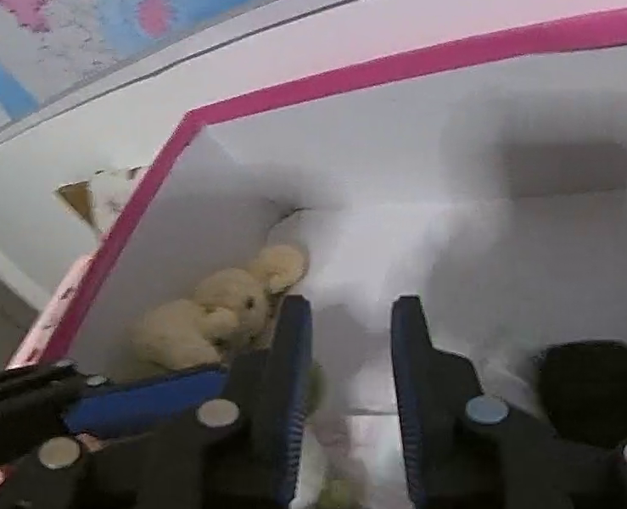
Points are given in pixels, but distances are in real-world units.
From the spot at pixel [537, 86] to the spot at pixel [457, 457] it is 0.175 m.
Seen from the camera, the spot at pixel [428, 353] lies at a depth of 0.098 m.
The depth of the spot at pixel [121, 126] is 0.437 m.
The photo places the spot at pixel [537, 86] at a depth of 0.198 m.
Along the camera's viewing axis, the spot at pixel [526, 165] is 0.241 m out.
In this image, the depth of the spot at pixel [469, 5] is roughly 0.213 m.
